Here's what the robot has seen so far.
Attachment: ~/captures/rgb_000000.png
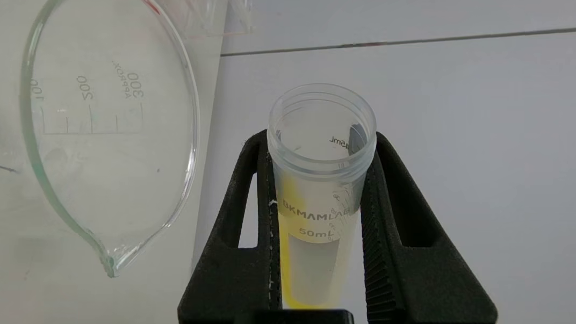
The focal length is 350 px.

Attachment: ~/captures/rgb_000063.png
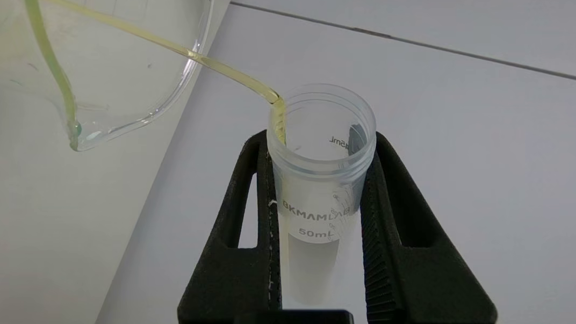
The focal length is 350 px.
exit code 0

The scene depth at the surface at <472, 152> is 358 millimeters.
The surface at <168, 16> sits 294 millimeters from the camera.
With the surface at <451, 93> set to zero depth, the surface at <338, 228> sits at -219 millimeters.
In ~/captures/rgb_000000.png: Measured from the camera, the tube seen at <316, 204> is 109 millimeters away.
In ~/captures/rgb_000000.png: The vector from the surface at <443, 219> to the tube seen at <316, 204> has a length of 272 millimeters.
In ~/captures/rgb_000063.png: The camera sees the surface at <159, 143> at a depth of 340 millimeters.
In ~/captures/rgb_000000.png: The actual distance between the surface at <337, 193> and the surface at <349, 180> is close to 6 millimeters.
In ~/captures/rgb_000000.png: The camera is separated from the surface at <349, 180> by 103 millimeters.
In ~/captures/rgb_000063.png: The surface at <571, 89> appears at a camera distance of 372 millimeters.
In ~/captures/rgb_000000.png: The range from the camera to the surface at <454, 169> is 349 millimeters.
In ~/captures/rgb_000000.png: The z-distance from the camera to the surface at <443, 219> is 338 millimeters.
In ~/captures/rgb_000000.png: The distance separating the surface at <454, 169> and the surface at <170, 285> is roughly 294 millimeters.
